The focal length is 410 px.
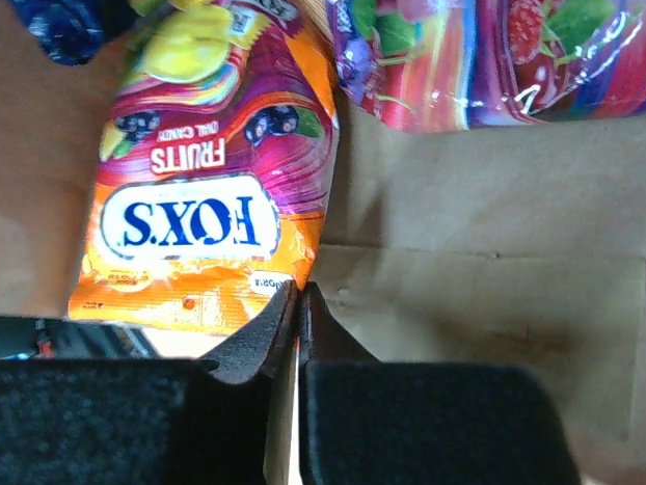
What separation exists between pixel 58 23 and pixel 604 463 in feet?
0.827

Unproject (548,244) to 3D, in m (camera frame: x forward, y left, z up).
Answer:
(0.125, -0.070, -0.001)

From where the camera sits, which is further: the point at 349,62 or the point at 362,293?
the point at 362,293

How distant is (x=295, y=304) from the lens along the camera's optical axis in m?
0.122

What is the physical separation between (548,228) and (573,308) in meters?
0.026

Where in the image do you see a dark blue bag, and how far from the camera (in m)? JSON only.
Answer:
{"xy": [61, 23], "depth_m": 0.161}

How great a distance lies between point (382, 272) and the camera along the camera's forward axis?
6.27 inches

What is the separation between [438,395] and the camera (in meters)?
0.032

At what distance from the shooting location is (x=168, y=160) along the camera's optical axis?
0.543 ft

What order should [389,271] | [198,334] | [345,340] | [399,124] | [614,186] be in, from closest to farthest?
1. [345,340]
2. [614,186]
3. [399,124]
4. [389,271]
5. [198,334]

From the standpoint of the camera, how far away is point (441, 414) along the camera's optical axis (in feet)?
0.102

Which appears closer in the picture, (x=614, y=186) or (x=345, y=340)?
(x=345, y=340)

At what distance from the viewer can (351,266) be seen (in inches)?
6.59

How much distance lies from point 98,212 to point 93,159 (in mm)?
36

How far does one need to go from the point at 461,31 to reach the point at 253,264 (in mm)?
101

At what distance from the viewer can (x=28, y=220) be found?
0.172 meters

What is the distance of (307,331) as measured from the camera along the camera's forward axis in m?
0.096

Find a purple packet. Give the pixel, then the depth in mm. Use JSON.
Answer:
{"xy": [477, 54], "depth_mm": 112}

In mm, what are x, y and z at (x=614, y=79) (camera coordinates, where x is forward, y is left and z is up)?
(97, -70, 39)

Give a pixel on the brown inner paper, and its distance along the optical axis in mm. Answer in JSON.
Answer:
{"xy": [477, 251], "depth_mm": 138}
